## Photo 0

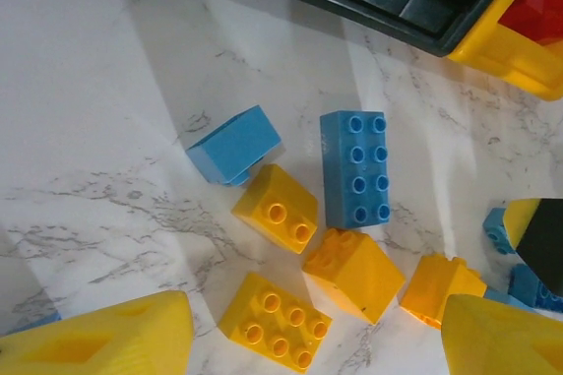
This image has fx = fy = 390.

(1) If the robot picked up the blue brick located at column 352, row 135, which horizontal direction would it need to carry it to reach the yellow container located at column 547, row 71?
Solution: right
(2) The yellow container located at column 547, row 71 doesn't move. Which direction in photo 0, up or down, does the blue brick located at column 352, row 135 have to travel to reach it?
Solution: up
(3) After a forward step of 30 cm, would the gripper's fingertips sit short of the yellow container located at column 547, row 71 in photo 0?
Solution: Nope.
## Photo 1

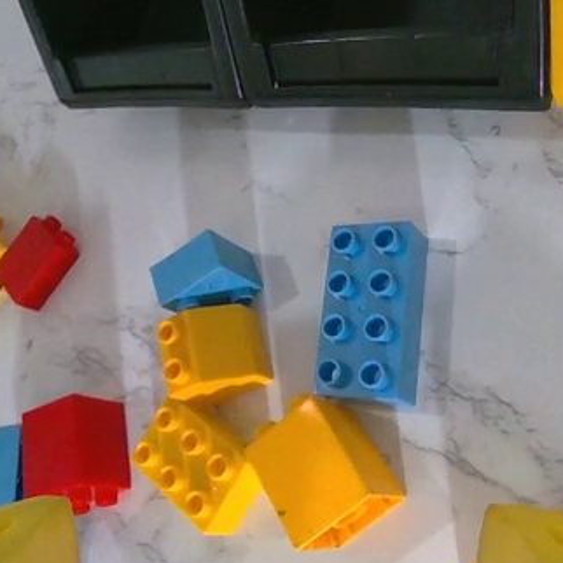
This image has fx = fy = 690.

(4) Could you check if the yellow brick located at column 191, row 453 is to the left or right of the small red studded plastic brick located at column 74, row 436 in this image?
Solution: right
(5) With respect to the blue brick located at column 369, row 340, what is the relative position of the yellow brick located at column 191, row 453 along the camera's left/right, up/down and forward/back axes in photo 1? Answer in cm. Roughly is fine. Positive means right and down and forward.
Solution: [-6, 4, 2]
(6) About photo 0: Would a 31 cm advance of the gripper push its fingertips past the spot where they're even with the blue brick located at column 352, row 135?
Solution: Yep.
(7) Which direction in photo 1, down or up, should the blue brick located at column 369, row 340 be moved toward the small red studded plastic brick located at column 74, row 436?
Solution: down
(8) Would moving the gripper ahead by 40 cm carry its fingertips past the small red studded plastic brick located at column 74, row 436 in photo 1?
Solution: Yep.
